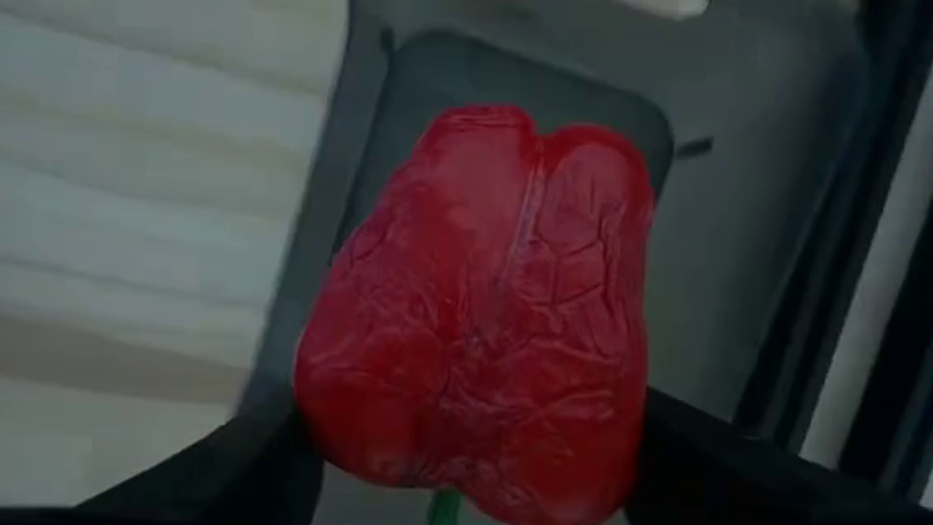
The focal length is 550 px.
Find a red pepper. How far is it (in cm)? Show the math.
Position in the image: (468, 384)
Endpoints: (449, 488), (532, 124)
Span in pixels = √((532 - 449)² + (488 - 124)²) = 373 px
True span ≈ 5.9 cm
Depth = focal length · true span / span in pixels = 550 · 5.9 / 373 = 8.7 cm
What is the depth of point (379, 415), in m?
0.084
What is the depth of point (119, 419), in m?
0.230
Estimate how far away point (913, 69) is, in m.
0.204
